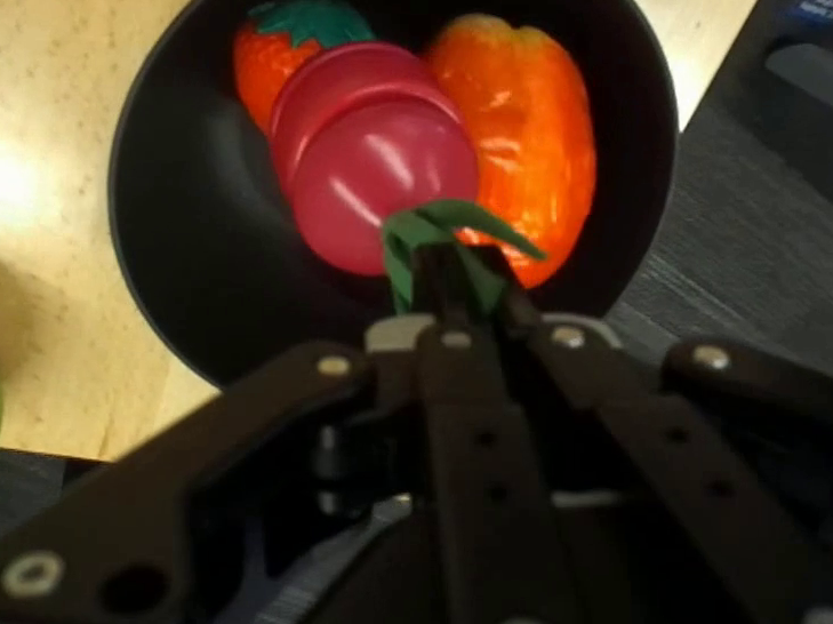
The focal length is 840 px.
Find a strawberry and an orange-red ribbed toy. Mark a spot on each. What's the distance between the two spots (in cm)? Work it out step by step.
Strawberry: at (259, 68), depth ≈ 24.1 cm
Orange-red ribbed toy: at (520, 125), depth ≈ 23.9 cm
Gap across the image ≈ 7.7 cm
Depth gap = 24.1 - 23.9 = 0.2 cm
Straight-line distance = √(gap across the image² + depth gap²) = √(7.7² + 0.2²) = 7.7 cm
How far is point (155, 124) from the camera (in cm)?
25.3
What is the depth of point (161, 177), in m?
0.27
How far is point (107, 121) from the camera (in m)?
0.29
